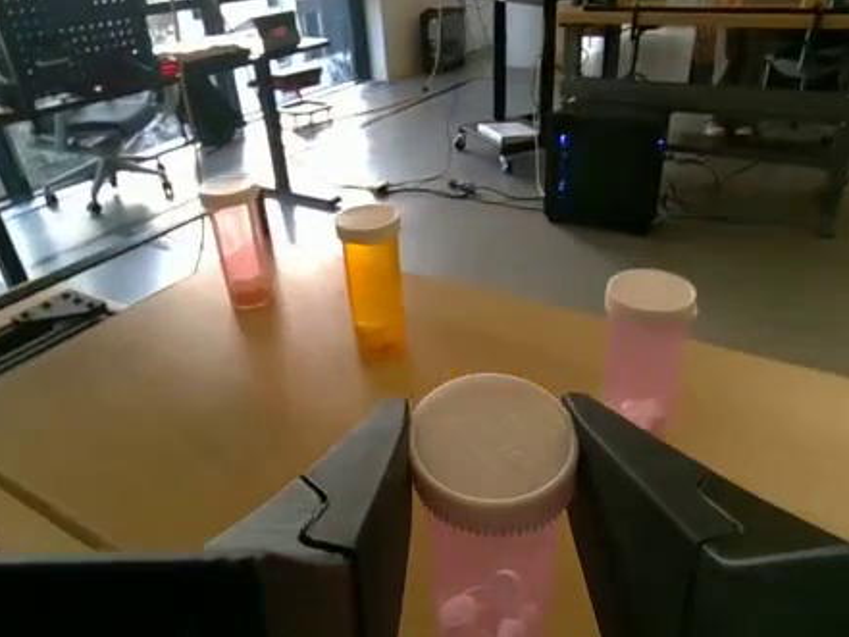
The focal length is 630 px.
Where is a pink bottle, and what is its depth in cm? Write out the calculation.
Location: (653, 295)
Endpoints: (609, 350), (682, 351)
Apparent size = sqrt((682 - 609)**2 + (351 - 350)**2) = 73 px
Physical size ~ 2.2 cm
Depth = focal length * physical size / apparent size = 630 * 2.2 / 73 = 19.0 cm
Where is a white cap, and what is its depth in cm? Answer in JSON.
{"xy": [493, 441], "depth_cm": 9.1}
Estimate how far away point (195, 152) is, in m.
3.730
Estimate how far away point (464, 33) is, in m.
5.202
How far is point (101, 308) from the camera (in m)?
0.584
